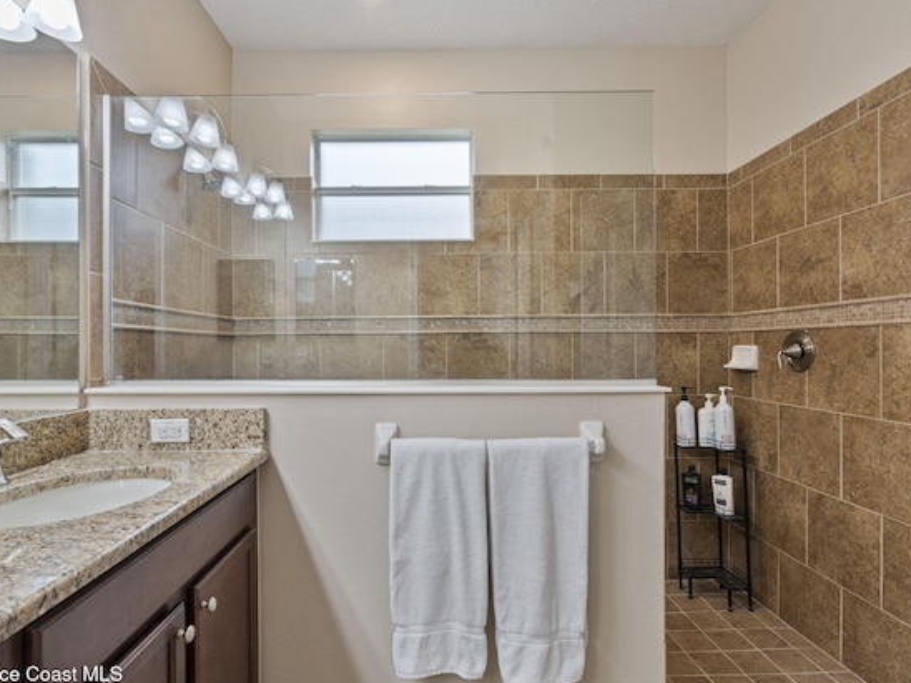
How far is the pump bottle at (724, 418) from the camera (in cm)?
254.1
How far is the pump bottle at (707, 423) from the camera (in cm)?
259.6
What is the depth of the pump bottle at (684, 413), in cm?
264.1
